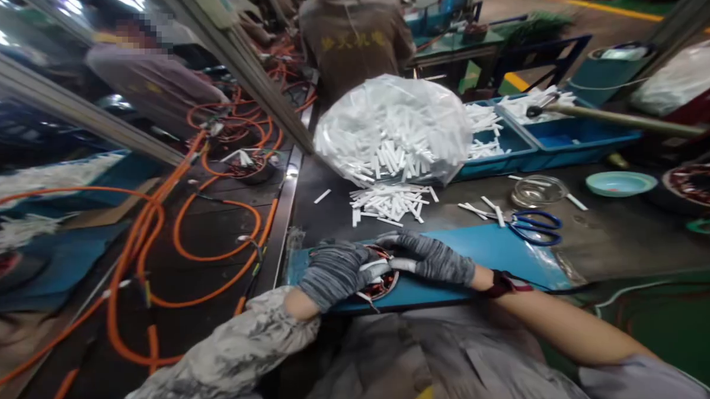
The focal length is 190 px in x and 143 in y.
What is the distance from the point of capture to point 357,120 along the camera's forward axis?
37.2cm

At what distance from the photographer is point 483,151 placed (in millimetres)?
418

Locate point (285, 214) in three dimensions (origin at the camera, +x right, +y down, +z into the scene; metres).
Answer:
(-0.183, 0.054, 0.531)

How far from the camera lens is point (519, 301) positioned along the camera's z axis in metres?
0.21

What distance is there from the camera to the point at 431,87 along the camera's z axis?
34.0cm

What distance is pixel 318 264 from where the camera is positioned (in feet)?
0.84

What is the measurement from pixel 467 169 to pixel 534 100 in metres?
0.31

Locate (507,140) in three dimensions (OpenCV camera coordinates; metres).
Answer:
(0.396, -0.204, 0.439)

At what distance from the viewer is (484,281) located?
8.87 inches

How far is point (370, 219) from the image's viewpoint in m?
0.44

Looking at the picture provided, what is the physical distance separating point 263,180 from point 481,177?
640 mm

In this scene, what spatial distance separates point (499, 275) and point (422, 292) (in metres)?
0.14

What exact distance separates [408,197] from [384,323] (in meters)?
0.35

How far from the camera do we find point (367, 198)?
0.42 meters

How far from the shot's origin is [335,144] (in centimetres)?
36.3

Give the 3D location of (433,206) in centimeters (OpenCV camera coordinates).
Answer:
(18.6, 2.3, 41.2)

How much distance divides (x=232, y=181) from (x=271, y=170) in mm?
150
